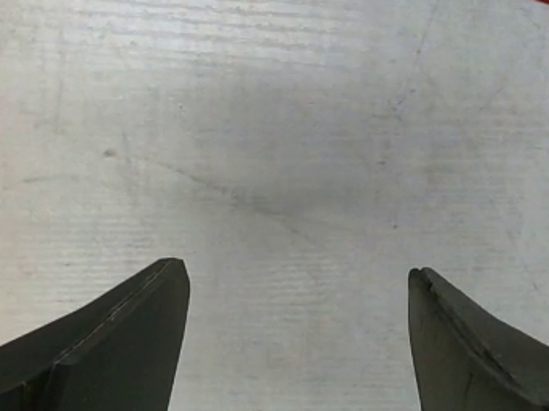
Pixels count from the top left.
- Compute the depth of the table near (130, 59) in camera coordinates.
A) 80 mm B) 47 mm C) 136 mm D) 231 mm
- D)
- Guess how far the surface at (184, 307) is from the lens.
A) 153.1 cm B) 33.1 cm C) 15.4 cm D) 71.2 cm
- C)
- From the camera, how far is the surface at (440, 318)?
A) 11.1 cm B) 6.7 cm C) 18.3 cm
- A)
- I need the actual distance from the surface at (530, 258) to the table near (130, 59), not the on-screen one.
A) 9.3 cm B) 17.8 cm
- B)
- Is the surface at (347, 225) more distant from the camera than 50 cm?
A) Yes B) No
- B)
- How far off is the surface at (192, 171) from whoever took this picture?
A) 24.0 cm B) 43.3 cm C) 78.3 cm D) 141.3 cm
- A)
